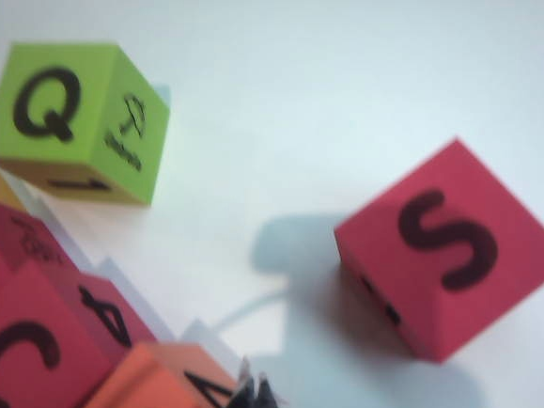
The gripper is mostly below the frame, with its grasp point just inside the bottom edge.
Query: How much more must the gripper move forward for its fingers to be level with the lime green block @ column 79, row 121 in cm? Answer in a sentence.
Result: In the pointing direction, the distance still to close between the jaws and the lime green block @ column 79, row 121 is 9.6 centimeters.
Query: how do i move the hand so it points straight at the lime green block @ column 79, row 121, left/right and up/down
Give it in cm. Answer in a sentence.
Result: Aligning the claw with the lime green block @ column 79, row 121 in the gripper's frame takes 7.5 centimeters left and 3.0 centimeters up.
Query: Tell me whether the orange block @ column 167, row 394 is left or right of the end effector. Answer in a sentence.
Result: The orange block @ column 167, row 394 is positioned to the gripper's left.
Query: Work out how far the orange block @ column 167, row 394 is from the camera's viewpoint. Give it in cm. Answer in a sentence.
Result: Relative to the camera, the orange block @ column 167, row 394 sits at a depth of 13.0 centimeters.
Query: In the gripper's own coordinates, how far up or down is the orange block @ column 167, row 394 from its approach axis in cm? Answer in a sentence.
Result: According to the wrist camera, the orange block @ column 167, row 394 sits relative to the claw's center line at 3.0 centimeters down.
